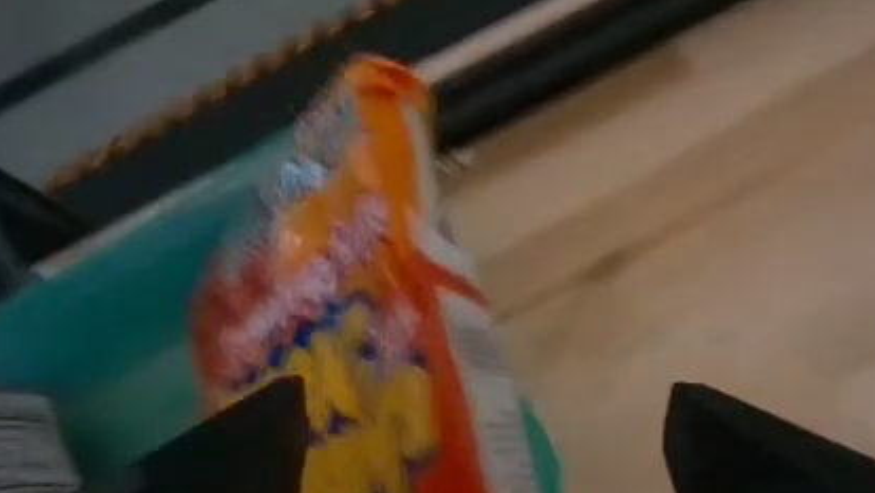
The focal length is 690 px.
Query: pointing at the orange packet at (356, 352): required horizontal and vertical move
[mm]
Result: Left by 25 mm / up by 1 mm
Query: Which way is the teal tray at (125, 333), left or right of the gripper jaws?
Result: Left
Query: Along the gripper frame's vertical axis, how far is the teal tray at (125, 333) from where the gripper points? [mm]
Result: Down by 26 mm
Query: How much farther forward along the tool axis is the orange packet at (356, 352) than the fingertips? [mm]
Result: Around 22 mm
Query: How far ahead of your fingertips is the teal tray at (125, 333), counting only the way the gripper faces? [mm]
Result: Around 94 mm
